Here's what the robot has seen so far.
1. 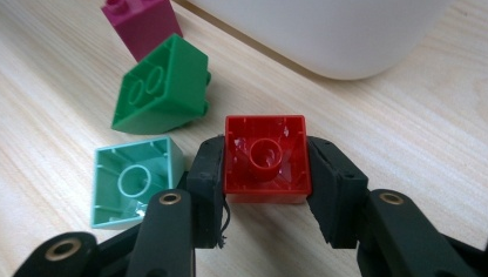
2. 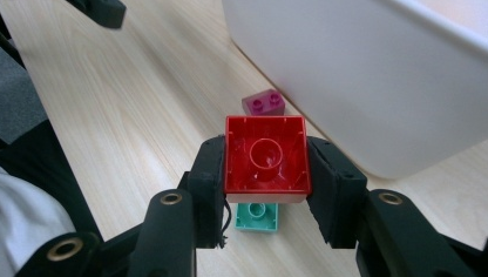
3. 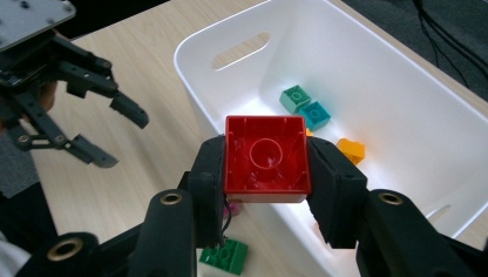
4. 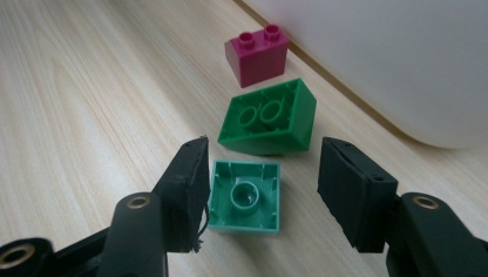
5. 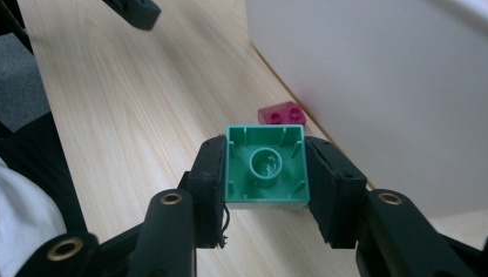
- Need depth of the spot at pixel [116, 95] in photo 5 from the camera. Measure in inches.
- It's about 10.2 inches away.
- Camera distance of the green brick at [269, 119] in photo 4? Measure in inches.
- 5.4 inches from the camera.
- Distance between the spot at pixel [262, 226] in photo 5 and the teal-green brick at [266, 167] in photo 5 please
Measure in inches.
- 4.2 inches or so.
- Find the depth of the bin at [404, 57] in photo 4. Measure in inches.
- About 4.5 inches from the camera.
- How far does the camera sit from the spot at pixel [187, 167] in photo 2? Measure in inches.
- Maybe 9.3 inches.
